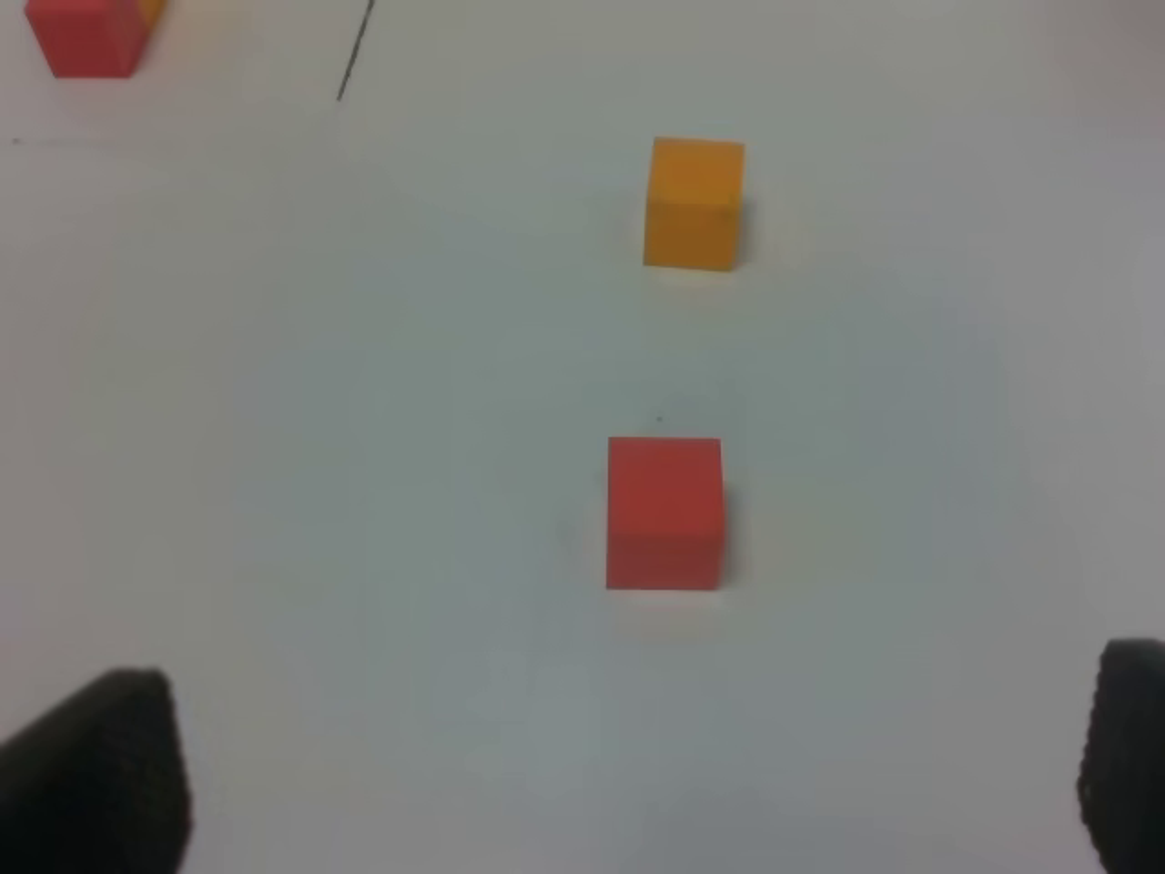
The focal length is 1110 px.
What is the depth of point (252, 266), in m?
0.496
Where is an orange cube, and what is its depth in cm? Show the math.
Position in the image: (692, 203)
Opposite edges: (690, 267), (700, 138)
Apparent size = √((700 − 690)² + (267 − 138)²) = 129 px
Physical size ≈ 5.6 cm
Depth = focal length × physical size / apparent size = 1110 × 5.6 / 129 = 48.2 cm
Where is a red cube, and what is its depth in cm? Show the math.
Position in the image: (665, 512)
Opposite edges: (666, 437), (666, 589)
Apparent size = 589 − 437 = 152 px
Physical size ≈ 5.4 cm
Depth = focal length × physical size / apparent size = 1110 × 5.4 / 152 = 39.4 cm
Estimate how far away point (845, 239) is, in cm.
52.2
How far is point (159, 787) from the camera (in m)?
0.114
